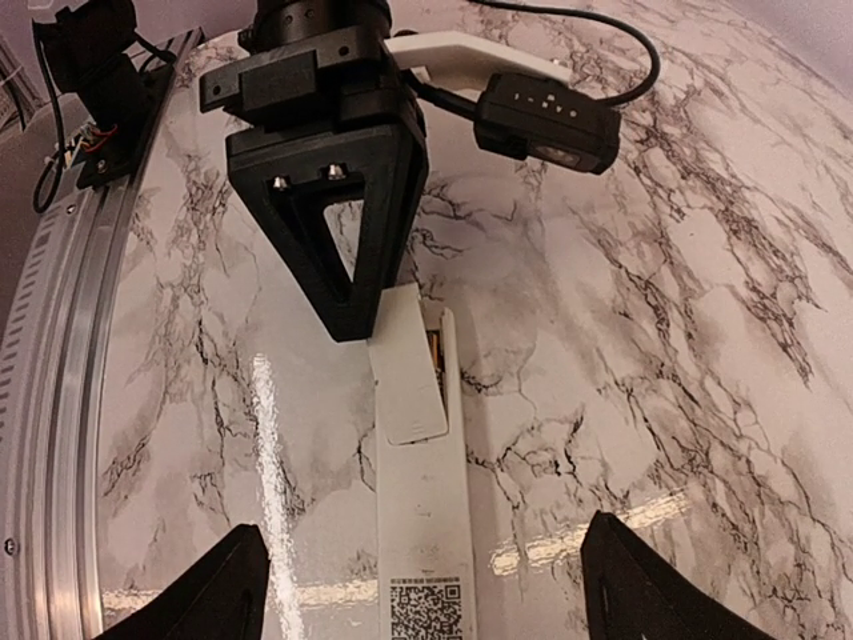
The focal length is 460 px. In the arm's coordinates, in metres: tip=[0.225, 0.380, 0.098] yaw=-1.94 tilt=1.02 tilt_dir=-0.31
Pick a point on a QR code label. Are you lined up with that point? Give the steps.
QR code label: pixel (424, 606)
Spot straight below the gripper: (441, 556)
Offset right in the image ≈ -0.006 m
Offset up in the image ≈ -0.018 m
Image right, in the arm's axes = (cos(yaw), sin(yaw)) = (cos(-1.94), sin(-1.94)) = (-0.361, -0.933)
Image up, in the arm's axes = (-sin(yaw), cos(yaw)) = (0.933, -0.361)
Move = offset right × image right + offset up × image up = -0.006 × (-0.361, -0.933) + (-0.018) × (0.933, -0.361) = (-0.015, 0.012) m
Goal = tip + move = (0.225, 0.380) + (-0.015, 0.012) = (0.210, 0.392) m
Length of the move = √((-0.015)² + 0.012²) = 0.019 m
Lined up (within 0.02 m)? 0.019 < 0.02, so yes
